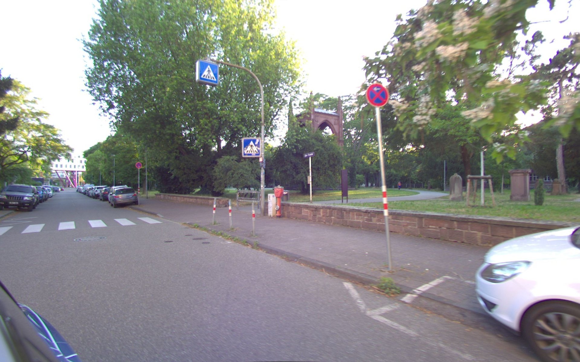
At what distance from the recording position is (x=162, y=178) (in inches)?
1324

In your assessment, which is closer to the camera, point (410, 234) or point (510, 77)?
point (510, 77)

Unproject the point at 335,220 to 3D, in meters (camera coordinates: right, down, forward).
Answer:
(1.65, 1.29, 9.93)

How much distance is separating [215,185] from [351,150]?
37.0m

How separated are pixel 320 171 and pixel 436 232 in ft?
65.9

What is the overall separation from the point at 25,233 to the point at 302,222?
9.10 metres

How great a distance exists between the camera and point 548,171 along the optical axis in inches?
1385

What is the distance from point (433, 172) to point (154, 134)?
4187 cm

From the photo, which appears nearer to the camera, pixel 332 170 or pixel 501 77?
pixel 501 77

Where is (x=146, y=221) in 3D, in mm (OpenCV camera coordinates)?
(-6133, 1790, 13286)

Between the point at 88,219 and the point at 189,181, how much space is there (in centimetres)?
946

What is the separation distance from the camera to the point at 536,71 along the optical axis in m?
3.05

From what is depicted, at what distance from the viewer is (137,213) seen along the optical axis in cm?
1826

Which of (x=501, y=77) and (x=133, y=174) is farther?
(x=133, y=174)

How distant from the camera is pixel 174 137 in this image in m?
25.5

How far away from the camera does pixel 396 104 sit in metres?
4.91

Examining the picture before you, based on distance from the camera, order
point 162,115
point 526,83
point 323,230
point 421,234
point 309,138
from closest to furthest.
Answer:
1. point 526,83
2. point 421,234
3. point 323,230
4. point 162,115
5. point 309,138

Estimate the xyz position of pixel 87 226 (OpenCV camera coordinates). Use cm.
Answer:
(-769, 175, 1171)

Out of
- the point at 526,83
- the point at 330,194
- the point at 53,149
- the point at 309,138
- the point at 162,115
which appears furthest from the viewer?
the point at 53,149

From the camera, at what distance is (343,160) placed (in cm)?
2921

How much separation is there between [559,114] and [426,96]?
5.89ft

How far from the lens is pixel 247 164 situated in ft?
65.7

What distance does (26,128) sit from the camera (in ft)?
116
